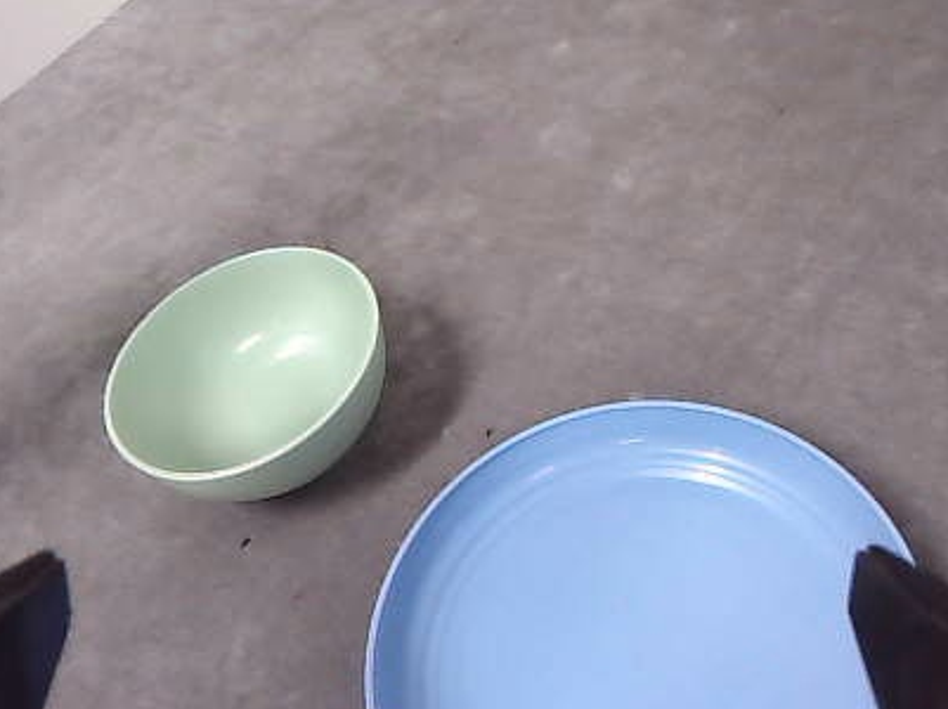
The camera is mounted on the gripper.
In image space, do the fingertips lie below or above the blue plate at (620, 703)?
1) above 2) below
1
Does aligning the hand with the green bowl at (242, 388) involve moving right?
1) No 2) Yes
1
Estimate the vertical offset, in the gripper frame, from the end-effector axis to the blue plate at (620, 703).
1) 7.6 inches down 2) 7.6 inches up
1
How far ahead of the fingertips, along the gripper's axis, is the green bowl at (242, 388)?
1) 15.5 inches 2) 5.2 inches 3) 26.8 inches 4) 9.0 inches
1
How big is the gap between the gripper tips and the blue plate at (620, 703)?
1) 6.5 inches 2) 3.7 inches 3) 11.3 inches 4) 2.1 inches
3
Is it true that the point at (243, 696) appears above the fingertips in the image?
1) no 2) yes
1
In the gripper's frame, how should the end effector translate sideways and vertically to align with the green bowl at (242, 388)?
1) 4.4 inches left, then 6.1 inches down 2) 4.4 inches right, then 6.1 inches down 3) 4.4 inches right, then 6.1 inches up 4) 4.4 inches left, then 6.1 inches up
1
